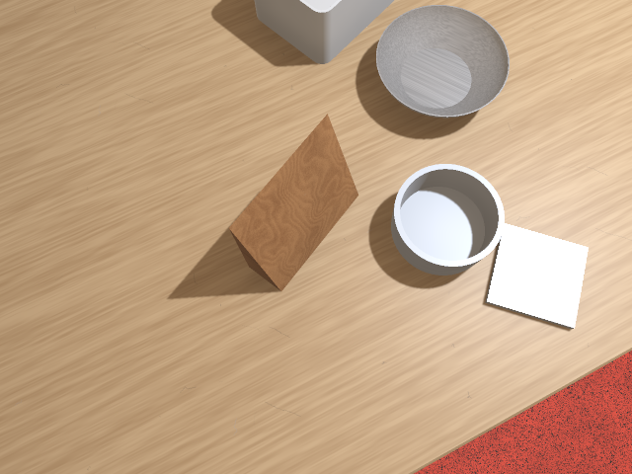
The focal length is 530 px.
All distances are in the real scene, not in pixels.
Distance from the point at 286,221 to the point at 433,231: 12cm
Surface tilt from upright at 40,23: 90°
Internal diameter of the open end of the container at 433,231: 7cm
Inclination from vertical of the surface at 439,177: 3°
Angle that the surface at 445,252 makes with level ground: 0°
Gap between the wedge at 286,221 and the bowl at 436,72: 8cm
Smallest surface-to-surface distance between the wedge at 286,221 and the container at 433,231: 3cm
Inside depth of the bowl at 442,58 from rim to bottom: 3cm
